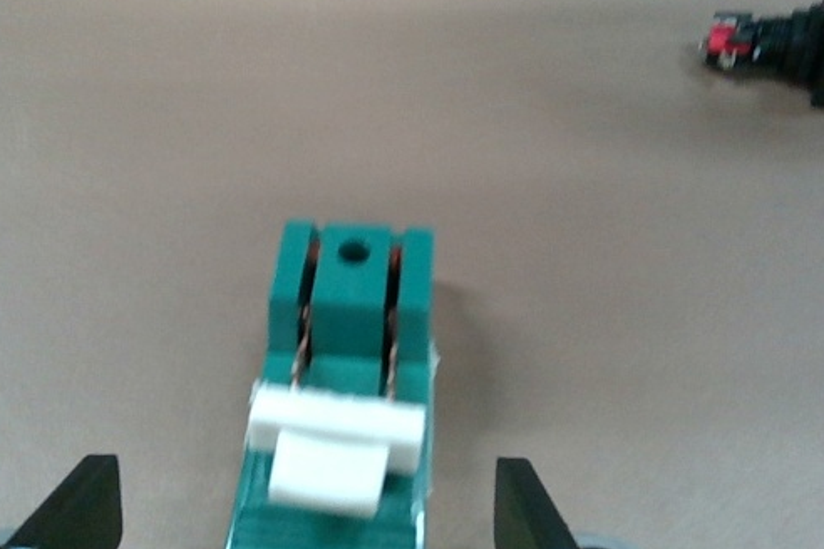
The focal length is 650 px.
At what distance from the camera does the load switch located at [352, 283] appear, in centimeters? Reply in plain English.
In camera coordinates, the load switch located at [352, 283] has a depth of 16.4cm.
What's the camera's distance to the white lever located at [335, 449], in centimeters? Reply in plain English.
The white lever located at [335, 449] sits 13.9cm from the camera.
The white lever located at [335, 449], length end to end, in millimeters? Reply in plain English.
End to end, the white lever located at [335, 449] spans about 38mm.
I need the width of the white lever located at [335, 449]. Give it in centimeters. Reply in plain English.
In reality, the white lever located at [335, 449] is 2.4cm wide.
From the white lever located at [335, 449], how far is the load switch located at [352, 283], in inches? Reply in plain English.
The white lever located at [335, 449] and the load switch located at [352, 283] are 1.7in apart.
